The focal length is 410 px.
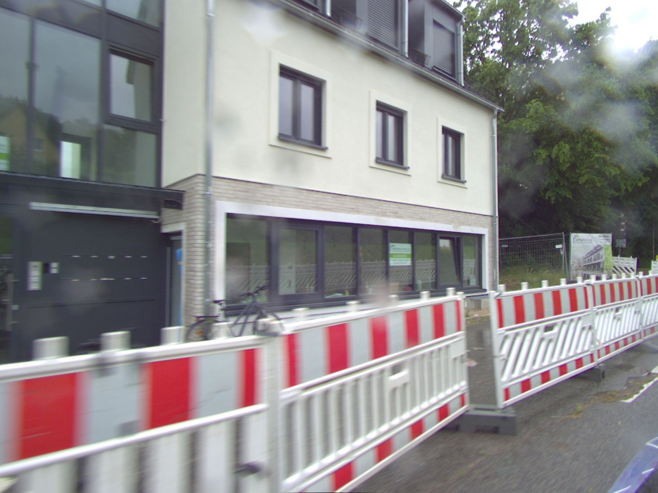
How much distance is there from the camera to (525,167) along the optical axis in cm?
1814

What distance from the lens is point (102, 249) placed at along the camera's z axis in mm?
6915

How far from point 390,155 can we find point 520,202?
42.9 feet

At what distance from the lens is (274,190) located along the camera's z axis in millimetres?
7128

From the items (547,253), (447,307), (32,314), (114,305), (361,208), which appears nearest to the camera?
(32,314)

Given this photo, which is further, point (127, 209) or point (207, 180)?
point (127, 209)

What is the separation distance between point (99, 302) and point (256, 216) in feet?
9.68

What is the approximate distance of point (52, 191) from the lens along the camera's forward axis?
6.46m

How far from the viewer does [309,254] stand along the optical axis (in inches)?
565

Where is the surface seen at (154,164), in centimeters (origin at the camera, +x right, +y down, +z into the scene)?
(-335, -151, 782)

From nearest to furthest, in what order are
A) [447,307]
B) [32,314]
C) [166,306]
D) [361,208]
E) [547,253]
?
[32,314] < [166,306] < [361,208] < [447,307] < [547,253]

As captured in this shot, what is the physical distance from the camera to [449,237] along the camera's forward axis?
11.0 metres

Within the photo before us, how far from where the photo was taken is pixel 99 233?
6873mm

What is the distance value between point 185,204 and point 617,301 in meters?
6.44

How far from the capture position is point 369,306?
856 cm

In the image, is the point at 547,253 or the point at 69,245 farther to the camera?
the point at 547,253

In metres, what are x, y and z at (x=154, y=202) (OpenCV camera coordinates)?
(-3.18, -0.77, 7.43)

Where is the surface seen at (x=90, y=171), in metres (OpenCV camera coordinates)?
(-3.97, -1.21, 6.80)

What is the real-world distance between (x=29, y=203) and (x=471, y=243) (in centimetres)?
1072

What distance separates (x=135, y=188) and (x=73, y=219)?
106 cm

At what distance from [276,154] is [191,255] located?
2.23 meters

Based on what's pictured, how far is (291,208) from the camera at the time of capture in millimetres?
7337
